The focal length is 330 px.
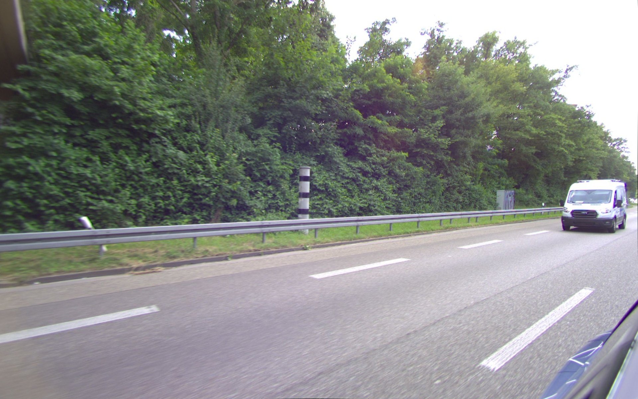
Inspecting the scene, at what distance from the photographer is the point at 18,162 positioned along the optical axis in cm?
816

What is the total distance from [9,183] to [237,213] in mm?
6157

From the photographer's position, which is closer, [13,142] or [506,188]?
[13,142]

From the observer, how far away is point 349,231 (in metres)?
12.0

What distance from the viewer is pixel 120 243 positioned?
26.2 feet

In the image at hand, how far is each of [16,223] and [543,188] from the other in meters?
43.5

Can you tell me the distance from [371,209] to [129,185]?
34.8 ft

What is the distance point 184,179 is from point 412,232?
29.6 ft

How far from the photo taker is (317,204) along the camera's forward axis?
14.1 m

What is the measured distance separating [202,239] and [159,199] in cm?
189

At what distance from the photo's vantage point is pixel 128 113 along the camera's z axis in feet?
34.2

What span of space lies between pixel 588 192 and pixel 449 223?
24.3 feet

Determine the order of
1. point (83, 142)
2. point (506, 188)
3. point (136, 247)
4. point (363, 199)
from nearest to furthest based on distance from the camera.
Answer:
point (136, 247) → point (83, 142) → point (363, 199) → point (506, 188)

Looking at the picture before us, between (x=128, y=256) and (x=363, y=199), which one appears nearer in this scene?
(x=128, y=256)

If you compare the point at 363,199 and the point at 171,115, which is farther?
the point at 363,199

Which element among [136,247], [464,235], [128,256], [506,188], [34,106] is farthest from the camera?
[506,188]

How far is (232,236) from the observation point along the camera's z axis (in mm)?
10223

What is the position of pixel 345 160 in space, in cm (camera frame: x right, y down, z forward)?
(149, -168, 1614)

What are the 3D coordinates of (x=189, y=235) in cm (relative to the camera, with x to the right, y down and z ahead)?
(-305, 94, 806)

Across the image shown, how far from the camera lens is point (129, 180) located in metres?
9.53

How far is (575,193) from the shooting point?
17.5 metres

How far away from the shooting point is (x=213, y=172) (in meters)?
11.6

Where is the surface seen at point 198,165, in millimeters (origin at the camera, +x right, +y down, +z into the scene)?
(-3758, -939, 10695)
